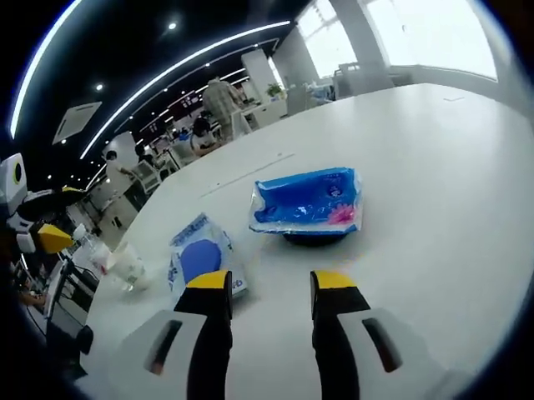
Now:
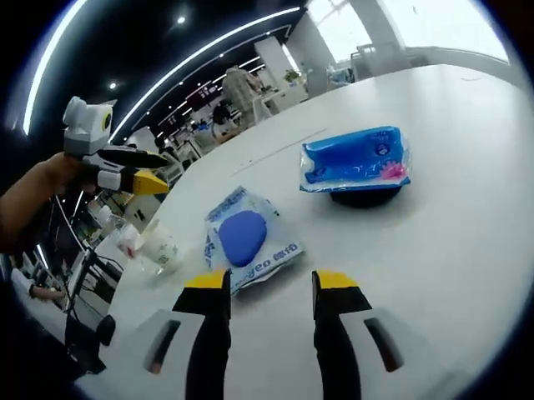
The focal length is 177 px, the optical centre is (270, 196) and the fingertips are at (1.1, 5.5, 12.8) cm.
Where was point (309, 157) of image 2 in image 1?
[260, 196]
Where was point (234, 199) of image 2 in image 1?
[196, 226]
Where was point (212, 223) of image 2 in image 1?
[176, 248]
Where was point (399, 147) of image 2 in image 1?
[352, 190]
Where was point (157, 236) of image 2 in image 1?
[126, 257]
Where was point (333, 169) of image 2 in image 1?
[283, 209]
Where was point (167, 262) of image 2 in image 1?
[135, 281]
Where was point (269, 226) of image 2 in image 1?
[223, 258]
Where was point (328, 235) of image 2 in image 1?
[273, 273]
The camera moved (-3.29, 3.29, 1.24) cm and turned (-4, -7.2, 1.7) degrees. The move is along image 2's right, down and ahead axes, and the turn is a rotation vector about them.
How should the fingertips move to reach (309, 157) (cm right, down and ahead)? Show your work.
Match in image 1: (260, 196)
Lens distortion: small
Without the rotation = (260, 196) rotated by (4, 7.2, -1.7) degrees = (282, 184)
Shift in x = 282 - 309 = -27 px
Pixels from centre = 282 - 270 = 12 px
Depth = (focal length · move right - pixels from centre · move ahead) / shift = (177 · (-3.29) - 12 · 1.24) / (-27) = (-582.33 - 14.88) / (-27) = -597.21 / (-27) = 22.1 cm
Right of the camera ≈ 5.0 cm
Down from the camera ≈ -5.0 cm
From the fingertips = (right, down, depth) - fingertips = (5.0, -5.0, 22.1) - (1.1, 5.5, 12.8) = (3.9, -10.5, 9.3) cm
Would the fingertips close on that exact spot? no
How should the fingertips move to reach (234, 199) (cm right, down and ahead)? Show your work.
Match in image 1: (196, 226)
Lens distortion: too large to triangulate
Estimated depth ≈ 33.2 cm
Right of the camera ≈ -6.9 cm
Down from the camera ≈ 0.5 cm
From the fingertips = (right, down, depth) - fingertips = (-6.9, 0.5, 33.2) - (1.1, 5.5, 12.8) = (-8.0, -5.0, 20.4) cm
Would the fingertips close on that exact spot? no
